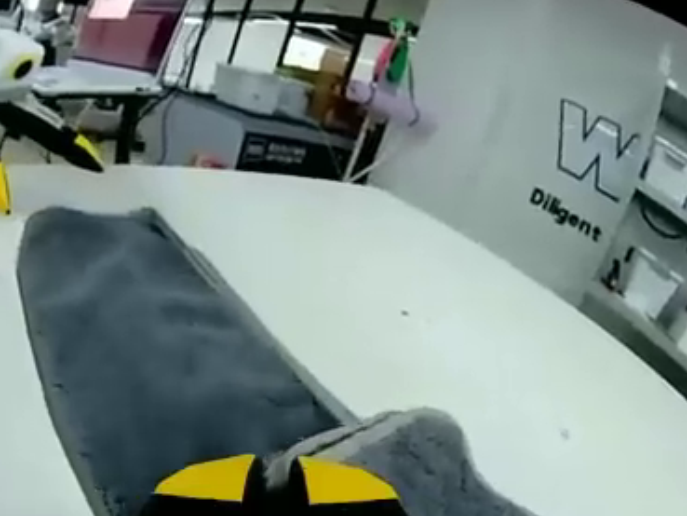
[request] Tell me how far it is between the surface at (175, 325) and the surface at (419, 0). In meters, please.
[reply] approximately 3.994 meters
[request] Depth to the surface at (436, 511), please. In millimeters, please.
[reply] approximately 166 millimeters
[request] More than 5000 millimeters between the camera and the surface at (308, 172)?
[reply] no
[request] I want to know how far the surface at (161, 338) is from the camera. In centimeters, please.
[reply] approximately 23.5 centimeters
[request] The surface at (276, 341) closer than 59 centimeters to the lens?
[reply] yes
